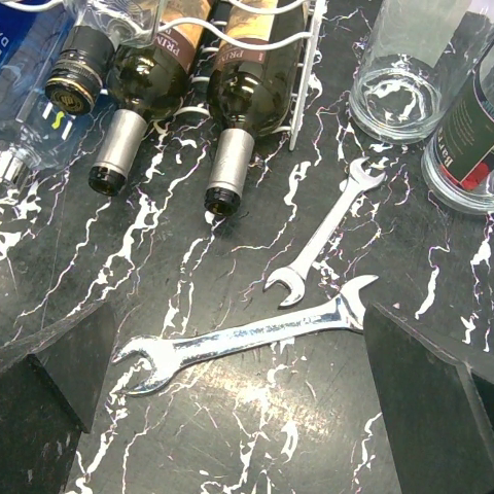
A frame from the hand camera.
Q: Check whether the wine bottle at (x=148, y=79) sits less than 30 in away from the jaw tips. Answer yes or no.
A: yes
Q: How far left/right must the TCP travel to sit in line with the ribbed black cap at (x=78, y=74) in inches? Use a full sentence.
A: To line the gripper up with the ribbed black cap at (x=78, y=74), it needs to move 3.7 in to the left.
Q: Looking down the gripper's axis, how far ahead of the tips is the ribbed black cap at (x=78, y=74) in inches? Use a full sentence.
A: Along the tool axis, the ribbed black cap at (x=78, y=74) sits beyond the tool tip by 6.5 in.
